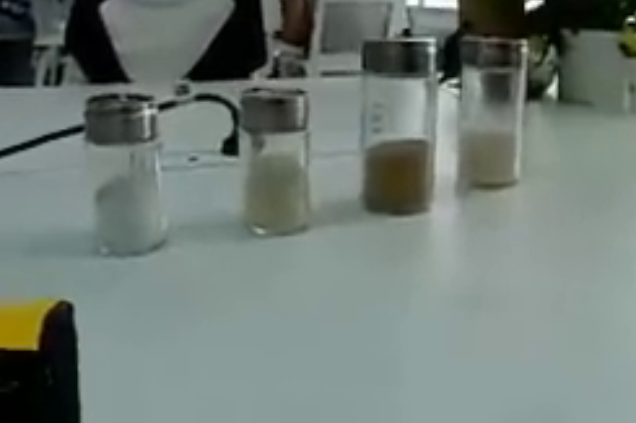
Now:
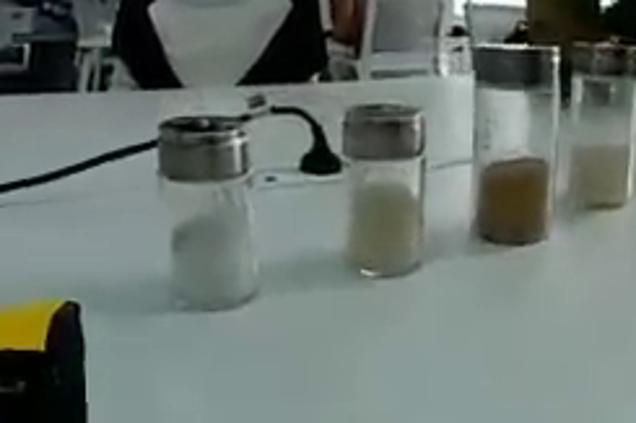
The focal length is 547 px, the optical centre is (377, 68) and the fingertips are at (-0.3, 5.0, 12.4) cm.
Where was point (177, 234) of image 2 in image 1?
[98, 194]
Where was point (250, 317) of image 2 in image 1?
[160, 266]
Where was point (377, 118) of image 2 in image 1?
[264, 94]
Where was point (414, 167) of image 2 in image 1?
[300, 140]
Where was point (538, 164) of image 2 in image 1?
[420, 144]
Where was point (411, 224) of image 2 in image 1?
[298, 190]
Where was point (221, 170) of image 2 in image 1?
[133, 135]
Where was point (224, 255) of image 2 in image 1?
[135, 210]
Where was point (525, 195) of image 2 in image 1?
[408, 171]
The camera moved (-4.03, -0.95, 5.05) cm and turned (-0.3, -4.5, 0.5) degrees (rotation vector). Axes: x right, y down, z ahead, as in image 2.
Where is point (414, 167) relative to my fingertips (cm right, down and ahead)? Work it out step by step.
In image 1: (300, 140)
Lens distortion: small
With the camera's turn undone = (300, 140) rotated by (0.3, 4.5, -0.5) degrees = (344, 137)
Disparity in x = 344 - 414 = -70 px
Pixels from centre = 344 - 377 = -33 px
Depth = (focal length * move right - pixels from centre * move ahead) / disparity = (547 * (-4.03) - (-33) * 5.05) / (-70) = (-2204.41 - (-166.65)) / (-70) = -2037.76 / (-70) = 29.1 cm
Right of the camera = (x - centre x) * depth / focal length = (414 - 377) * 29.1 / 547 = 2.0 cm
Down from the camera = (y - centre y) * depth / focal length = (167 - 68) * 29.1 / 547 = 5.3 cm
Offset = (right, down, depth) - fingertips = (2.0, 5.3, 29.1) - (-0.3, 5.0, 12.4) = (2.3, 0.3, 16.7) cm
If I closed now, would that point be between the fingertips? no
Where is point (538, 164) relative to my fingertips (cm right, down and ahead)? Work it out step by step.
In image 1: (420, 144)
Lens distortion: too large to triangulate
Depth ~ 32.0 cm
Right of the camera ~ 9.9 cm
Down from the camera ~ 5.9 cm
Offset = (right, down, depth) - fingertips = (9.9, 5.9, 32.0) - (-0.3, 5.0, 12.4) = (10.2, 0.9, 19.6) cm
If I closed now, would that point be between the fingertips? no
